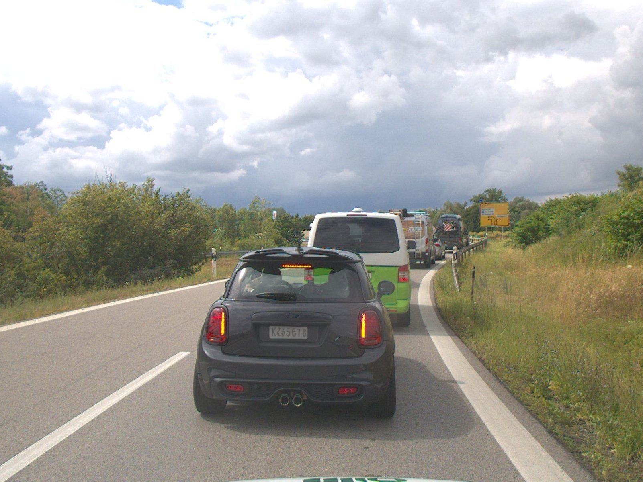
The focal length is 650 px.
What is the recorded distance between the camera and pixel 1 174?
71.0 m

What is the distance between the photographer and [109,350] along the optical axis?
879 cm

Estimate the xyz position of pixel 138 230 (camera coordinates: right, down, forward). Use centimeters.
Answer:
(-821, -46, 2899)

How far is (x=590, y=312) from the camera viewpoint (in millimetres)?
13292

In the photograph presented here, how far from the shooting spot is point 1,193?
7618 cm

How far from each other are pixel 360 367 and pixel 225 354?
110cm

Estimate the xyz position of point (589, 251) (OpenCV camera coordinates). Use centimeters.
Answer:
(1108, 42, 2683)

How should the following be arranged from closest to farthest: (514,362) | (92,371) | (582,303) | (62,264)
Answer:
1. (92,371)
2. (514,362)
3. (582,303)
4. (62,264)

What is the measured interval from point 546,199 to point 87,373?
237 ft

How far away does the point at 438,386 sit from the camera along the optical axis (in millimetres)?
6875

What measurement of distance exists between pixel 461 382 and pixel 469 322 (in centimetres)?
488

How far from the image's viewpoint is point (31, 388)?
6614 mm

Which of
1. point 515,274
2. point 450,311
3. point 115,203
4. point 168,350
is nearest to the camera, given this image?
point 168,350

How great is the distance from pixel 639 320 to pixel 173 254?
2275 centimetres

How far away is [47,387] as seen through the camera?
261 inches

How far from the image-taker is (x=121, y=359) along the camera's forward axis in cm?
810

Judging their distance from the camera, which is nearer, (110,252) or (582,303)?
(582,303)

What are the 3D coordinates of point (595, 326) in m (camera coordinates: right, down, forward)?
(5.06, 1.50, 12.00)

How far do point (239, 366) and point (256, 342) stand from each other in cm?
23

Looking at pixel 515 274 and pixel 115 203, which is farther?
pixel 115 203

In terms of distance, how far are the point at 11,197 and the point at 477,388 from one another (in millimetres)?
68038

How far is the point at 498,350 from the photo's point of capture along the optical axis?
8.45 m
